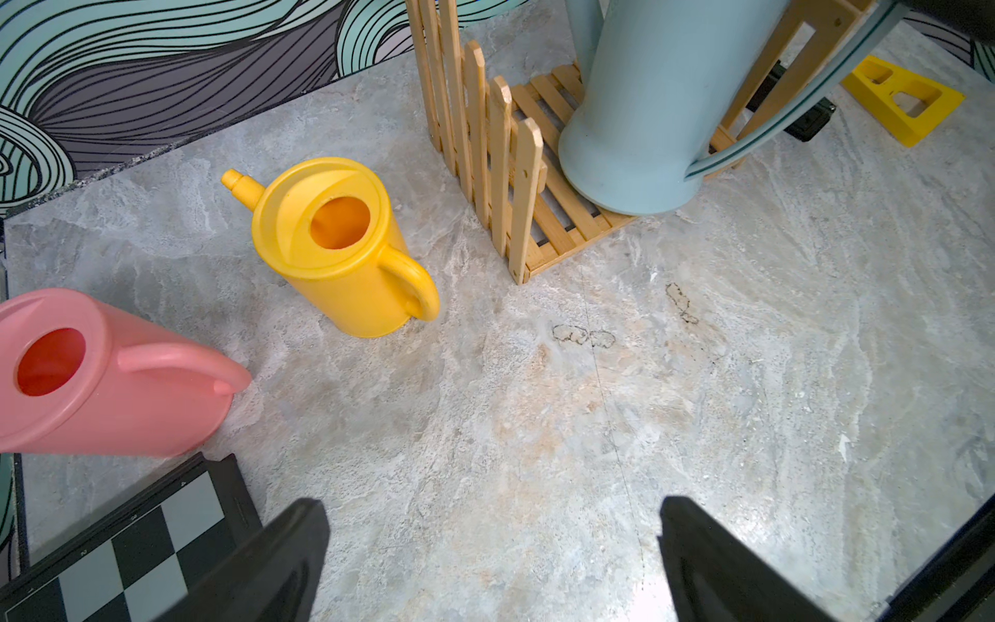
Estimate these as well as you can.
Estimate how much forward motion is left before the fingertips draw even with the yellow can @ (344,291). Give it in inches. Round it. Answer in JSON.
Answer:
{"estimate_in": 6}
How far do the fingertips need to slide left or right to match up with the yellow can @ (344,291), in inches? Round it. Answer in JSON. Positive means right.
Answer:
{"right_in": -4}
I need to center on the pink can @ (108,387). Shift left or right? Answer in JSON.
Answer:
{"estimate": "left"}
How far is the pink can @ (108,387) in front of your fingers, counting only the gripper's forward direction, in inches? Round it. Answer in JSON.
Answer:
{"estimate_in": 4}
